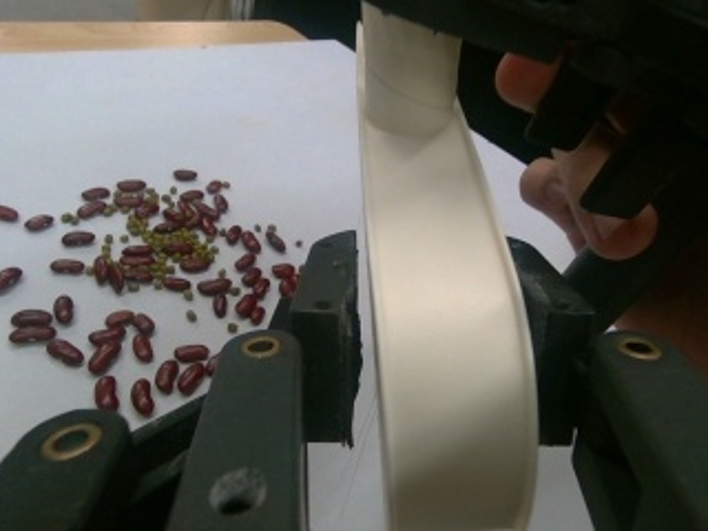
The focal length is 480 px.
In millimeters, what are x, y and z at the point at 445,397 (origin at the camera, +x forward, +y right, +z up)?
(70, 14, -19)

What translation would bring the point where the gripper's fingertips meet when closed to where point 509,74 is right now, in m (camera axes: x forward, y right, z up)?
(0.016, 0.028, 0.053)

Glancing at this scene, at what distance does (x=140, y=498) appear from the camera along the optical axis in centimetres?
6.2

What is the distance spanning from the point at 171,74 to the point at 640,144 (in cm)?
41.9

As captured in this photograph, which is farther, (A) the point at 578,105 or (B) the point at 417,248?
(A) the point at 578,105

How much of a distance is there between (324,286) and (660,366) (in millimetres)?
54

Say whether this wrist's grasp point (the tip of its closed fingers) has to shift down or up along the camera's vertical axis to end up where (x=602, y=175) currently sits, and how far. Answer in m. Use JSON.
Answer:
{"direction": "up", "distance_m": 0.022}

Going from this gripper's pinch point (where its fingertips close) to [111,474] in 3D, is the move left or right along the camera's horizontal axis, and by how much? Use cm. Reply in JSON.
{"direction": "left", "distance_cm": 4.1}

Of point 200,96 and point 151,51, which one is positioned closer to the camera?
point 200,96

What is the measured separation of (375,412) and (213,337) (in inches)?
3.48

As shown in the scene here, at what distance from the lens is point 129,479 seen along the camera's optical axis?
0.062 meters

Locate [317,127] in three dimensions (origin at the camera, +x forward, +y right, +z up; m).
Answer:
(0.434, -0.032, 0.125)

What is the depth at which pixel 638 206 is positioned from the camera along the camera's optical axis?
0.360ft

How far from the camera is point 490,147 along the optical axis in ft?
1.696

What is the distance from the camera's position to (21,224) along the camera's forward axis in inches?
10.12

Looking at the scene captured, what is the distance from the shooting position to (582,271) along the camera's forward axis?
154 mm

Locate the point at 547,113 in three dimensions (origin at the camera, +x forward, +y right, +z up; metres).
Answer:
(0.127, 0.052, 0.041)

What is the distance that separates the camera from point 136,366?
0.218m

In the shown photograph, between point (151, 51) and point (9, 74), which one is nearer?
point (9, 74)

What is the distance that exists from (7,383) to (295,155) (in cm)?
25.2

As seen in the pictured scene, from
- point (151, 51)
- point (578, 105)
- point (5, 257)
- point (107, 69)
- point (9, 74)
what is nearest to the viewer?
point (578, 105)

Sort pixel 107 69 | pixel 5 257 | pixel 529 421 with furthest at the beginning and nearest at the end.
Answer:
pixel 107 69 → pixel 5 257 → pixel 529 421

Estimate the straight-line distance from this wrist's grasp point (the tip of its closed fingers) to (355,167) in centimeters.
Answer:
30.5

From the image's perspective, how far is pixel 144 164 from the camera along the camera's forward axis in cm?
32.3

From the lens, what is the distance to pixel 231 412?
0.061 m

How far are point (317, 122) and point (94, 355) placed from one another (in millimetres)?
297

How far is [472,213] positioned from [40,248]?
24.5 cm
